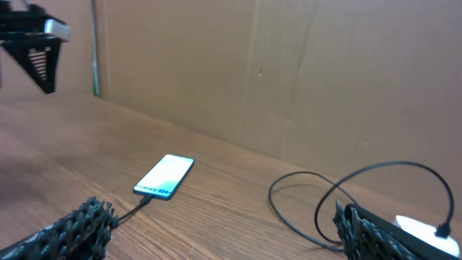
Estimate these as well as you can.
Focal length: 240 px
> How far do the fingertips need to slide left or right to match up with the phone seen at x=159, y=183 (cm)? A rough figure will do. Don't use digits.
Fourteen centimetres left.
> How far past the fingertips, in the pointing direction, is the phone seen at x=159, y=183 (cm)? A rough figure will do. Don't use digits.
Thirty centimetres.
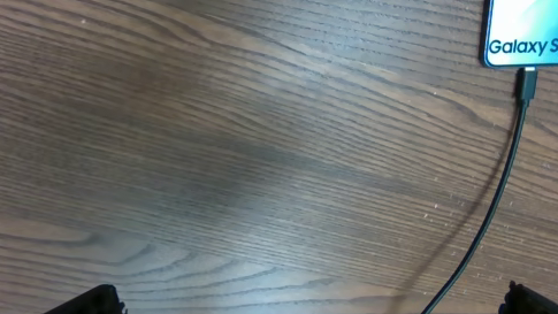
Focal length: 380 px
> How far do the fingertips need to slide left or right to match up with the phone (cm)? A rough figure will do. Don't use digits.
Sixteen centimetres right.
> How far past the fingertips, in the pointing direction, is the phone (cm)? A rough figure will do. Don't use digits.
Twenty centimetres.
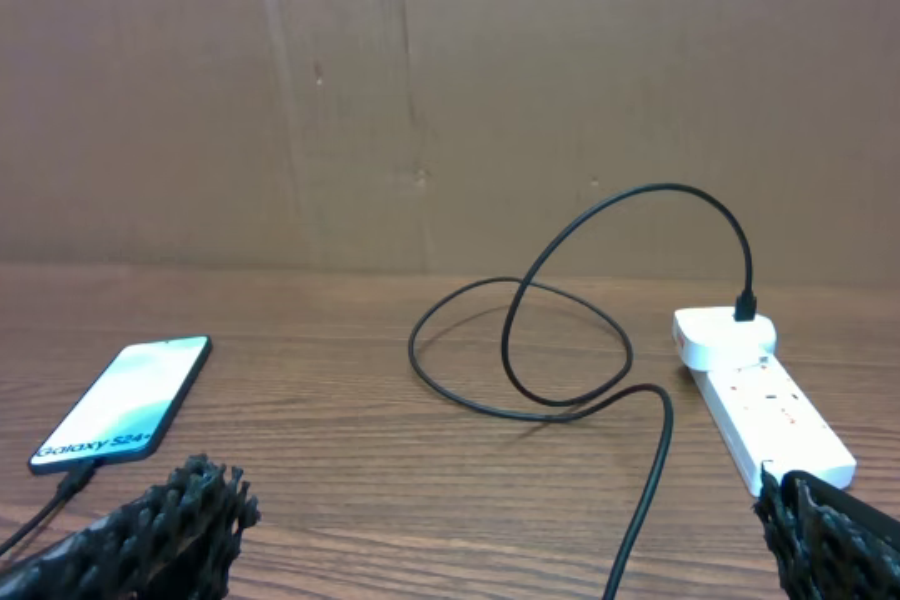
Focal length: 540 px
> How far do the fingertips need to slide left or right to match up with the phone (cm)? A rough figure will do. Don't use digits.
Twenty-nine centimetres left.
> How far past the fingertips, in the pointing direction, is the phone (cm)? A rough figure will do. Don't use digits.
Twenty-four centimetres.
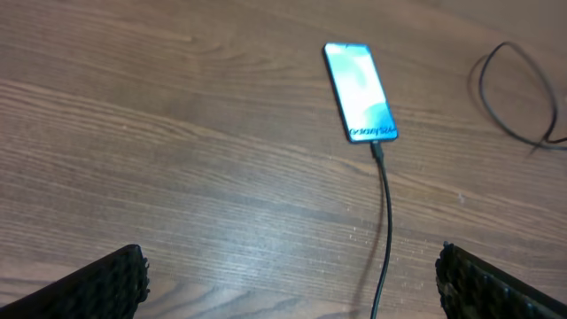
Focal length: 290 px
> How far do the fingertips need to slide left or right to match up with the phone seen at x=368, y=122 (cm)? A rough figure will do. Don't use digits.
Eleven centimetres right.
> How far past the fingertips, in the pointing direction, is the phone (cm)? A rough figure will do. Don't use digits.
Twenty-nine centimetres.
